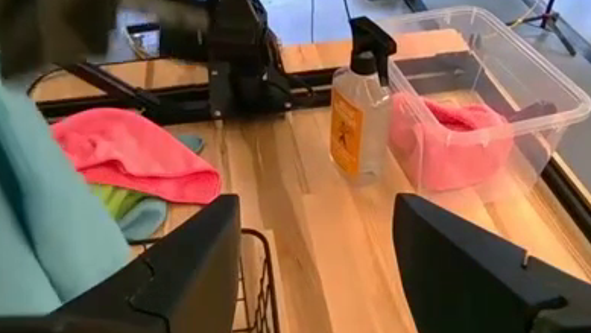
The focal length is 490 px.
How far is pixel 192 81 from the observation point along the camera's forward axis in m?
0.829

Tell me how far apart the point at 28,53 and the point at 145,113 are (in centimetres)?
54.1

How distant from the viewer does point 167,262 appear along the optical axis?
72mm

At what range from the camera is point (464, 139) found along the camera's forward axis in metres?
0.511

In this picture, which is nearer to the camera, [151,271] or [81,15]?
[151,271]

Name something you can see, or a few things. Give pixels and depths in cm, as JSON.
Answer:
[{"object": "spray bottle", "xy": [357, 116], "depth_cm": 58.3}]

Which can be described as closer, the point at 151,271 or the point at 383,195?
the point at 151,271

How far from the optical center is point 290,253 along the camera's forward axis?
0.591 m

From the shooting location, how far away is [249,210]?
636 mm

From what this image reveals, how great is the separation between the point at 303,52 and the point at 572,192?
48.2 centimetres

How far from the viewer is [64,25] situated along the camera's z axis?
0.233 m

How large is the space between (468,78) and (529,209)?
25.2 cm

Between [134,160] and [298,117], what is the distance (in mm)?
261

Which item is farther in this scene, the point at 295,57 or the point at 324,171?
the point at 295,57

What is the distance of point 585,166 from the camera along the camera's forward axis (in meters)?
1.895

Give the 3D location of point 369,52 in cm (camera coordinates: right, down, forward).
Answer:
(8.2, -12.6, 53.7)

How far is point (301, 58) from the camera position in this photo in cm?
87.2

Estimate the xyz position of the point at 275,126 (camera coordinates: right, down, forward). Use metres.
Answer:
(-0.030, -0.061, 0.752)
